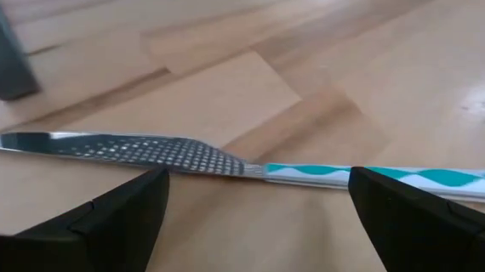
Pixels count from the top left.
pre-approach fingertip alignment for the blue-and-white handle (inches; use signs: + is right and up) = [+4.0, -0.5]
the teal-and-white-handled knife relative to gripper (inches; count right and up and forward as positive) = [-1.3, +0.3, +0.4]
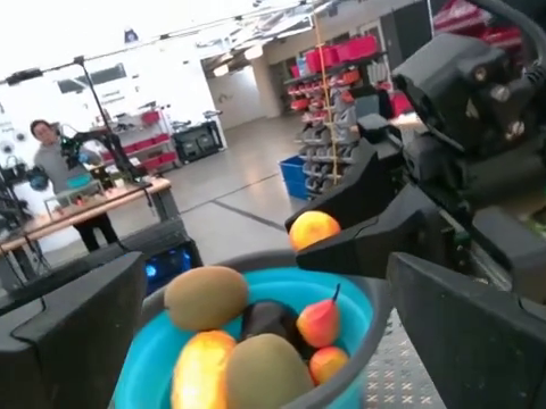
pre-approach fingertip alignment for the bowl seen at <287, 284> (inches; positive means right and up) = [+1.3, -4.7]
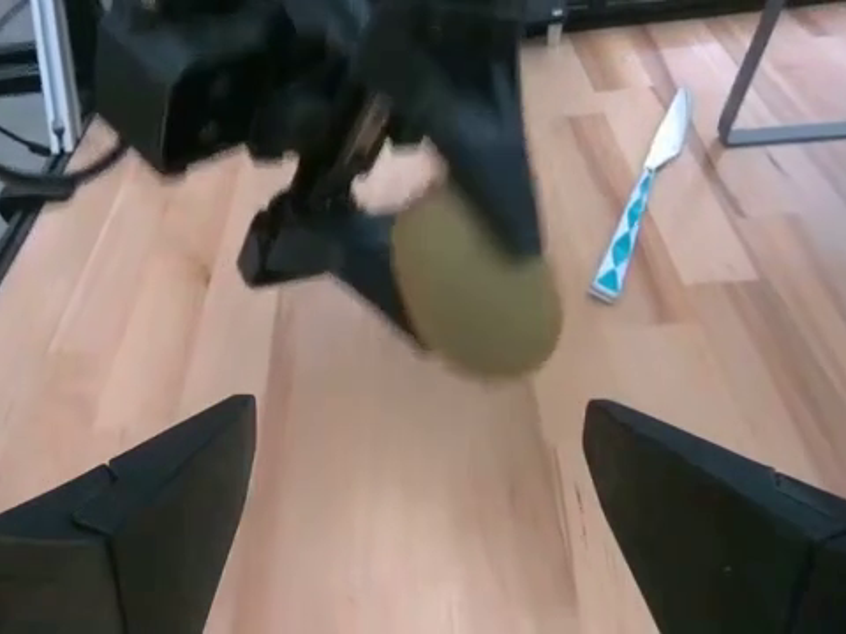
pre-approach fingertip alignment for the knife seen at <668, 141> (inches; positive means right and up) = [+7.5, +1.3]
